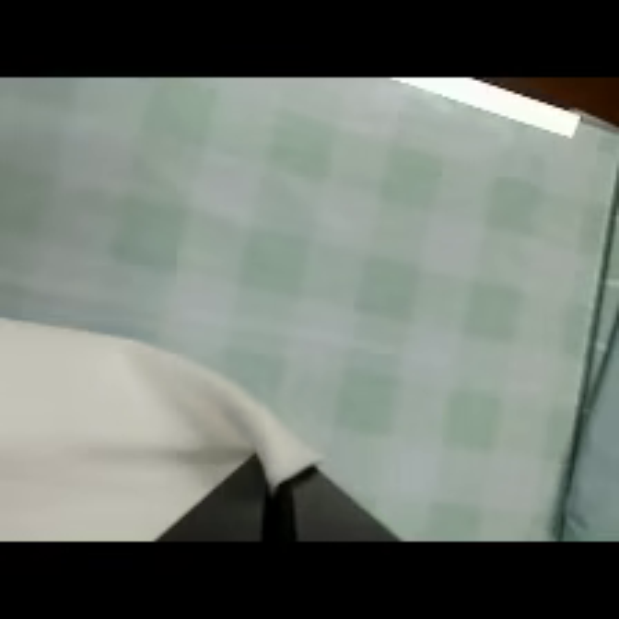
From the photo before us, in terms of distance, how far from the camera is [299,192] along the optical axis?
16.04 inches

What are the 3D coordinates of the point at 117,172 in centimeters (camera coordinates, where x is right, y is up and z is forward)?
(-9.0, 10.2, 37.6)

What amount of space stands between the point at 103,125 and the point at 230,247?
10.3cm

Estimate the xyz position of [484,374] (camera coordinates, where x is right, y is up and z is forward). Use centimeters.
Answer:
(15.0, -2.1, 43.9)

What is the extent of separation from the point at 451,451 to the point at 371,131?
0.731 feet

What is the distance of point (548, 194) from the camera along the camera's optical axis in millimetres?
462

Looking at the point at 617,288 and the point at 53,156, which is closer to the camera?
the point at 53,156

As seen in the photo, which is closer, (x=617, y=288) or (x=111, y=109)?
(x=111, y=109)

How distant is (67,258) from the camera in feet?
1.21

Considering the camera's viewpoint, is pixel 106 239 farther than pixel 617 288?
No

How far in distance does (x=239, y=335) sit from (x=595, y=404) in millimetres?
273

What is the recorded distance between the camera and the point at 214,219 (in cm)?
39.1

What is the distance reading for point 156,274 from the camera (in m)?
0.38

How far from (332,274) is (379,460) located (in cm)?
12.5

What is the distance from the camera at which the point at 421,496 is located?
1.387 ft

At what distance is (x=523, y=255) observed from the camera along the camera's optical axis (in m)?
0.45

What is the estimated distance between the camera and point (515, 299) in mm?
448

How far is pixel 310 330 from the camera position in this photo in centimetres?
40.6

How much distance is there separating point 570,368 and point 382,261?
164 mm

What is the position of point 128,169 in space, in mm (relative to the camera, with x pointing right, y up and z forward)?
(-83, 104, 378)

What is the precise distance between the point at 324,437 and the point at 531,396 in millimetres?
157
